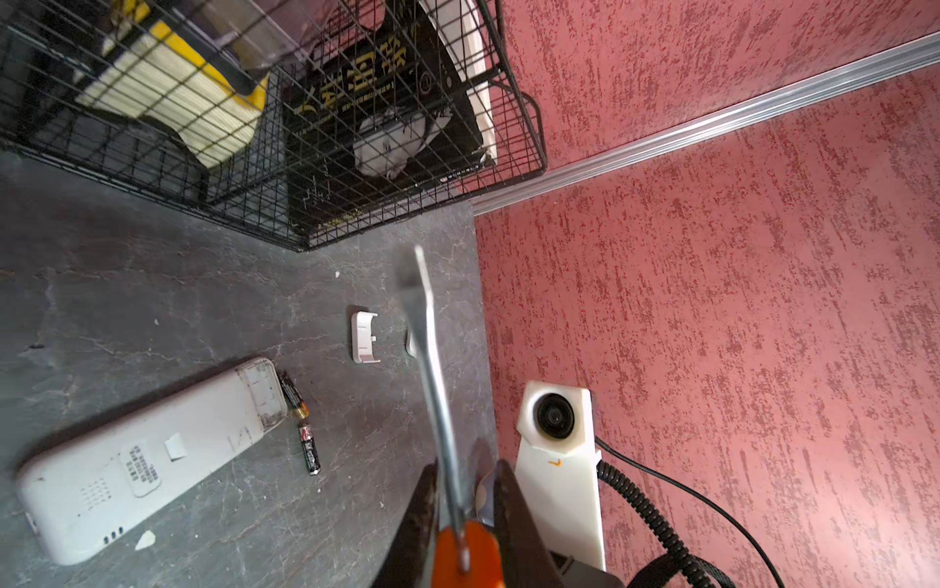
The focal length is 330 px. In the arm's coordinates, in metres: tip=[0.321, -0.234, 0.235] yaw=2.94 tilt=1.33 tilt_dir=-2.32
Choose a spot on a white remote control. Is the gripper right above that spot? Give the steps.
White remote control: pixel (147, 453)
Spot straight below the gripper: (100, 491)
Gap right in the picture ≈ 0.013 m
Gap up in the picture ≈ 0.017 m
Picture right, in the arm's axes = (cos(yaw), sin(yaw)) = (cos(2.94), sin(2.94)) = (-0.980, 0.200)
Picture up, in the arm's axes = (-sin(yaw), cos(yaw)) = (-0.200, -0.980)
Move = gap right × picture right + gap up × picture up = 0.013 × (-0.980, 0.200) + 0.017 × (-0.200, -0.980) = (-0.016, -0.014) m
Target = tip + move = (0.321, -0.234) + (-0.016, -0.014) = (0.305, -0.248) m
Distance to move = √((-0.016)² + (-0.014)²) = 0.021 m
Lined up (within 0.02 m)? 0.021 ≥ 0.02, so no
